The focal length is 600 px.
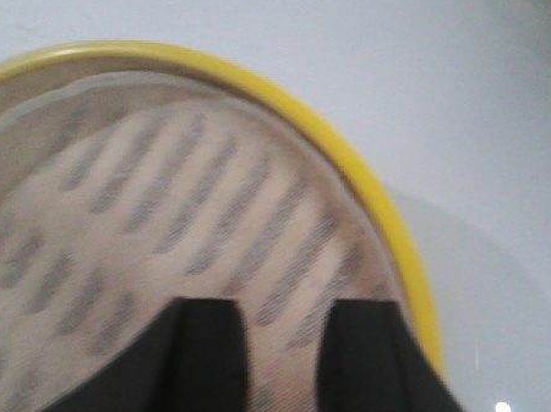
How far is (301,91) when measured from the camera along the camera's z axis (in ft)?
1.063

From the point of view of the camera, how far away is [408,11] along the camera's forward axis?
31.9cm

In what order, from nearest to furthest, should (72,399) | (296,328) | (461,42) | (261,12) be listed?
(72,399)
(296,328)
(461,42)
(261,12)

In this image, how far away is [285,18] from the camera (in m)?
0.331

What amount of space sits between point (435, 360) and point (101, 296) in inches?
4.86

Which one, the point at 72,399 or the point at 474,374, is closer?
the point at 72,399

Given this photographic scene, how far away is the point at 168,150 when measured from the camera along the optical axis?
227mm

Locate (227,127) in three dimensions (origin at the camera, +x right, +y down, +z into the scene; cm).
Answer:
(-1.8, -2.9, 22.5)

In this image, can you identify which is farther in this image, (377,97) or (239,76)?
(377,97)

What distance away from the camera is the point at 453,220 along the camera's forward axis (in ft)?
0.980

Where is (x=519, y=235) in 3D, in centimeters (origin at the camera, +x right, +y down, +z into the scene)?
(11.8, 1.4, 29.2)

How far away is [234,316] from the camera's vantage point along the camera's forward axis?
0.344ft

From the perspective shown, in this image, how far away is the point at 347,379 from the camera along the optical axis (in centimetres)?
8.6

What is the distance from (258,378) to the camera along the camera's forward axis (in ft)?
0.657

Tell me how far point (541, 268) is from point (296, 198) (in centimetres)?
14.2

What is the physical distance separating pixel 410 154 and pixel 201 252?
0.137 meters

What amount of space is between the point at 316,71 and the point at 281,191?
126 mm

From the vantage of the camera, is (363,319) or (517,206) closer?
(363,319)

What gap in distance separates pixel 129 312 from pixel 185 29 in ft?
0.615

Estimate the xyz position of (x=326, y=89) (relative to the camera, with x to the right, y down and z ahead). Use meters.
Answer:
(0.027, -0.062, 0.321)

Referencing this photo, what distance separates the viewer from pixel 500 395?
28.3 centimetres

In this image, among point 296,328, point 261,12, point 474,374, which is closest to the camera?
point 296,328

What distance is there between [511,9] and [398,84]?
6.8 centimetres
